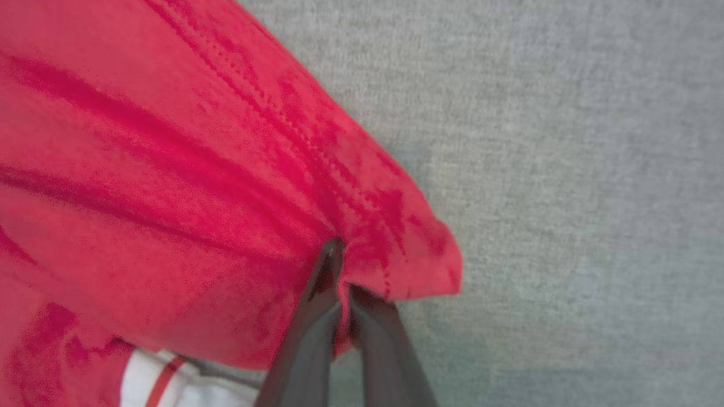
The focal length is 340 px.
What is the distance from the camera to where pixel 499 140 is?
0.329ft

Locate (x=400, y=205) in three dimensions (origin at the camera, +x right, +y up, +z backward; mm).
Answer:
(10, -1, -97)

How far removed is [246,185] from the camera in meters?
0.097

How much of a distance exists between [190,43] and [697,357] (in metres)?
0.179

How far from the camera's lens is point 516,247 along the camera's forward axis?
10.2cm

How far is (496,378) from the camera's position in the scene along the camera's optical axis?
10.6cm

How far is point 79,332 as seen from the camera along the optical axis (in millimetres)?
101

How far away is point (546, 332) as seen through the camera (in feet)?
0.344

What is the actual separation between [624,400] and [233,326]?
0.123 metres

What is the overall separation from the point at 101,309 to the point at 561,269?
0.141 meters

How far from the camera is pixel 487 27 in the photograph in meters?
0.098

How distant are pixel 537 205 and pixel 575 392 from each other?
60 millimetres

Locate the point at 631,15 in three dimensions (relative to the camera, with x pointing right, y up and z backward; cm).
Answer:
(7.4, 5.2, -9.9)

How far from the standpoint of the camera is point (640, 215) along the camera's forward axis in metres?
0.103

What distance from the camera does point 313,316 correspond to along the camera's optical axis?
72 mm

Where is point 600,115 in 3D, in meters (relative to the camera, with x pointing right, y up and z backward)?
(0.066, 0.025, -0.100)

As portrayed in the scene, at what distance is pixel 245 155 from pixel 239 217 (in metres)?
0.018

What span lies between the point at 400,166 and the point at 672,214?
80 mm
